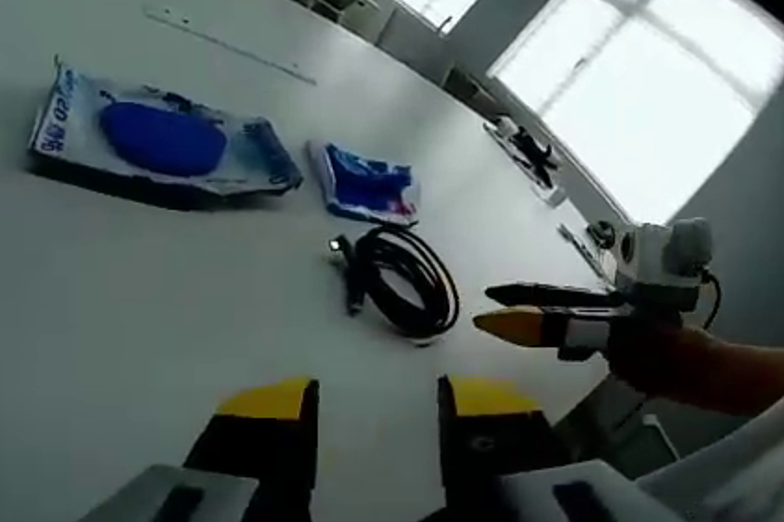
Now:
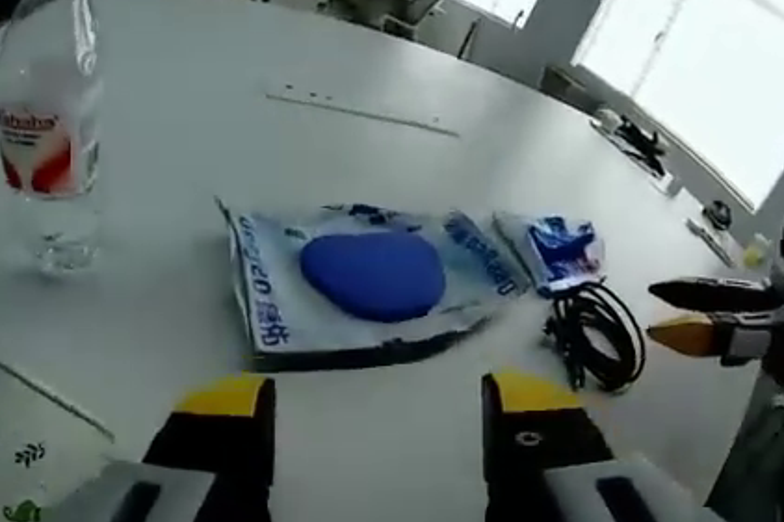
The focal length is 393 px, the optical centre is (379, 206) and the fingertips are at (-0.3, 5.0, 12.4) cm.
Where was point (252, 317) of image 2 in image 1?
[41, 129]
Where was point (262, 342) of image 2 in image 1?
[40, 147]
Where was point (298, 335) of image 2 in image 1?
[70, 151]
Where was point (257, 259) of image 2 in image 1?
[66, 96]
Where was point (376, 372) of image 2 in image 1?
[130, 204]
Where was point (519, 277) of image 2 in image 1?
[296, 177]
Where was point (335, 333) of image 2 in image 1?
[101, 160]
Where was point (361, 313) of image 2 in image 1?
[131, 158]
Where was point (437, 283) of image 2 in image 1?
[212, 159]
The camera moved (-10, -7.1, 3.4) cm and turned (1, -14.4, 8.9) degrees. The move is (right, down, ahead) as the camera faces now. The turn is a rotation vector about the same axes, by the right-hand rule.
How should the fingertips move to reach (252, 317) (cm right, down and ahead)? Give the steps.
In image 1: (41, 129)
Lens distortion: too large to triangulate
Estimated depth ≈ 18.8 cm
Right of the camera ≈ -6.5 cm
Down from the camera ≈ 5.7 cm
From the fingertips = (right, down, depth) − fingertips = (-6.5, 5.7, 18.8) − (-0.3, 5.0, 12.4) = (-6.2, 0.7, 6.4) cm
Between the fingers? no
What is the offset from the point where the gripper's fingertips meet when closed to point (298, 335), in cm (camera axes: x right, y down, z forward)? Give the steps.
In image 1: (70, 151)
Lens distortion: noticeable, but triangulation still works here
Corrected for the turn = (70, 151) rotated by (-1, 14.4, -8.9) degrees = (202, 200)
Parallax in y = 200 − 335 = -135 px
Pixels from centre = 200 − 206 = -6 px
Depth = (focal length × move down − pixels from centre × move ahead) / parallax = (393 × (-7.1) − (-6) × 3.4) / (-135) = (-2790.3 − (-20.4)) / (-135) = -2769.9 / (-135) = 20.5 cm
Right of the camera ≈ -4.5 cm
Down from the camera ≈ 7.1 cm
From the fingertips = (right, down, depth) − fingertips = (-4.5, 7.1, 20.5) − (-0.3, 5.0, 12.4) = (-4.2, 2.1, 8.1) cm
Between the fingers? no
